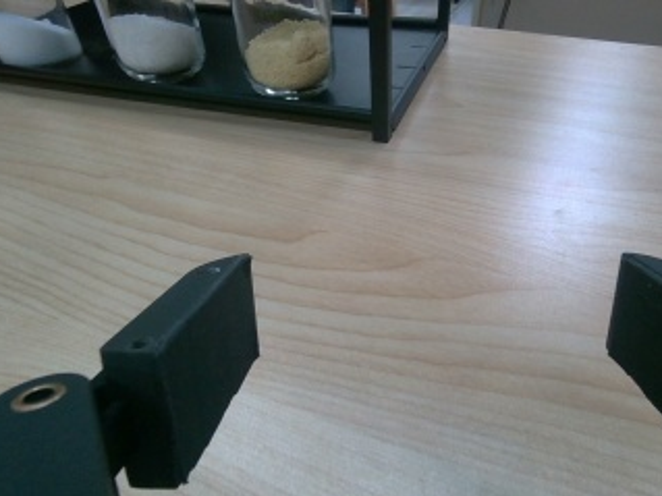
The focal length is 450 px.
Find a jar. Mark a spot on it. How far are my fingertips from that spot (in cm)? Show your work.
Where the fingertips would meet: at (430, 274), depth ~ 11.2 cm
Jar: at (281, 25), depth ~ 26.1 cm
Forward = object depth - fingertip depth = 26.1 - 11.2 = 14.9 cm
Right of the fingertips ~ -7.5 cm
Down from the fingertips ~ -13.6 cm
Straight-line distance = sqrt(forward**2 + right**2 + down**2) = sqrt(14.9**2 + (-7.5)**2 + (-13.6)**2) = 21.5 cm
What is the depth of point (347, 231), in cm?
21.6
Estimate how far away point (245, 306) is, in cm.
9.2
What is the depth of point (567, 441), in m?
0.142
